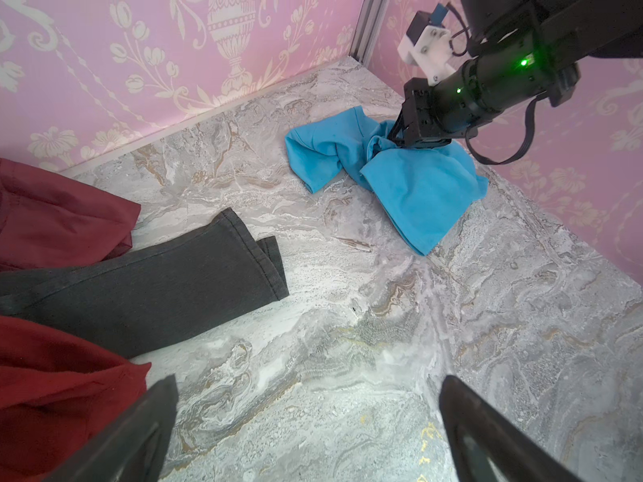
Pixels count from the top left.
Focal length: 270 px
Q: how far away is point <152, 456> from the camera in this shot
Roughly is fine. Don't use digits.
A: eight centimetres
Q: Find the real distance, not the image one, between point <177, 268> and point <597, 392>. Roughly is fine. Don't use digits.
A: fifty-three centimetres
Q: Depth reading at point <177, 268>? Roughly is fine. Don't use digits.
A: thirty centimetres
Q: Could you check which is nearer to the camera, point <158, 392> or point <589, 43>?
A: point <158, 392>
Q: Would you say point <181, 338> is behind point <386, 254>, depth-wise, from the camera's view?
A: no
